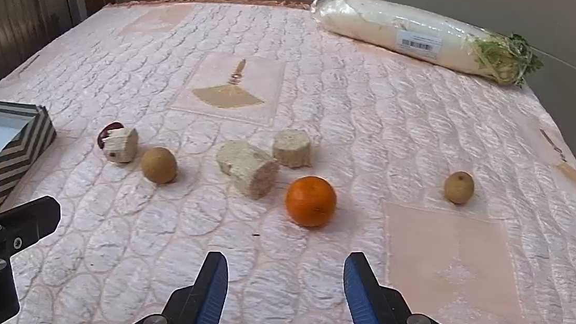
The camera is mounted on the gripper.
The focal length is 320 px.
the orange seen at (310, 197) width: 31 mm
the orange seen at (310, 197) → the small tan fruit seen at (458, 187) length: 114 mm
